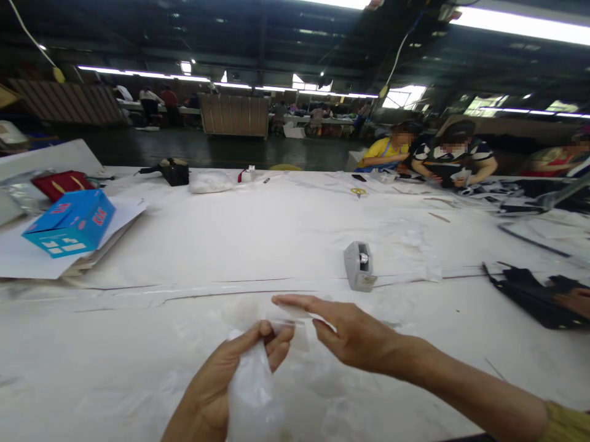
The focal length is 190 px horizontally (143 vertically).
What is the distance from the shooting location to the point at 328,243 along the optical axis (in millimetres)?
848

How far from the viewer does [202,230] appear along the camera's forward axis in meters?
0.818

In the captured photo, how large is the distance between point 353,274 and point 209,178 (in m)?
1.000

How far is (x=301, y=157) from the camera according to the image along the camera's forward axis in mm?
4966

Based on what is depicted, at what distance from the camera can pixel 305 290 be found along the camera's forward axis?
64.9 cm

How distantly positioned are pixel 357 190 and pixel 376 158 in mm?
630

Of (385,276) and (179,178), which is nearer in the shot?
(385,276)

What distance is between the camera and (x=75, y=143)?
2.992 ft

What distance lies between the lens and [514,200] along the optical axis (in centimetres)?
143.2

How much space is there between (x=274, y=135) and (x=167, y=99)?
338.8cm

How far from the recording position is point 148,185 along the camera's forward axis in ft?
3.783

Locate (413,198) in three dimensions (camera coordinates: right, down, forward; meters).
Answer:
(0.821, -0.210, 1.381)

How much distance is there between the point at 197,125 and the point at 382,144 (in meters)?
7.738

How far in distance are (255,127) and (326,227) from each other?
535.2 centimetres

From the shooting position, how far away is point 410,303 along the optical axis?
664 mm

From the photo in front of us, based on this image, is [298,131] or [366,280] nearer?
[366,280]

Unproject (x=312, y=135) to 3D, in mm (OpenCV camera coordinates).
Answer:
(640, -4323, 6998)

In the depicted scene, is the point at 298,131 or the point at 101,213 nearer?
the point at 101,213

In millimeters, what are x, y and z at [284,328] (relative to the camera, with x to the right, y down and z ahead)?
(-14, 175, 241)

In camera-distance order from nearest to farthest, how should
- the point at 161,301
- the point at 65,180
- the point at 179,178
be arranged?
1. the point at 161,301
2. the point at 65,180
3. the point at 179,178

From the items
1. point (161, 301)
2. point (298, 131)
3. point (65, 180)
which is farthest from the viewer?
point (298, 131)

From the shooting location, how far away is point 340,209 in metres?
1.120

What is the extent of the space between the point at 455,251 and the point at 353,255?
1.710 ft
